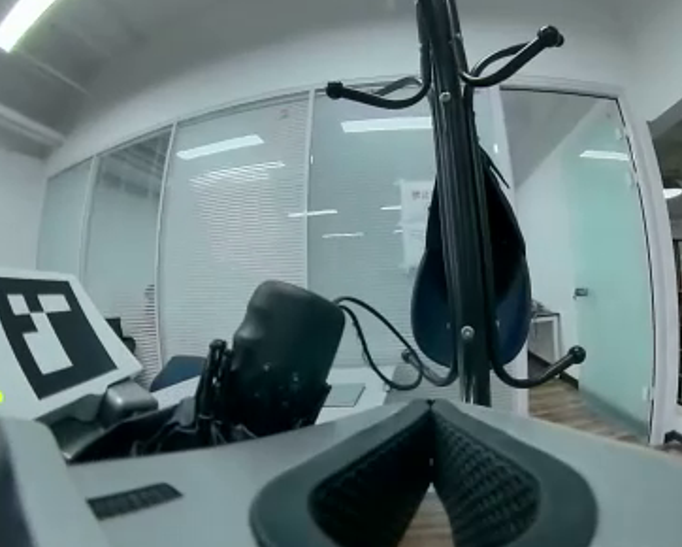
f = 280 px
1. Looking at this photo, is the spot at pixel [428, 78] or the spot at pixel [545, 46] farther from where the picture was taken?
The spot at pixel [428, 78].
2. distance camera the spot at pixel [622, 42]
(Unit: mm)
The spot at pixel [622, 42] sits about 1010 millimetres away.
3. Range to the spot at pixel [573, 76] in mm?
1153 millimetres or so.
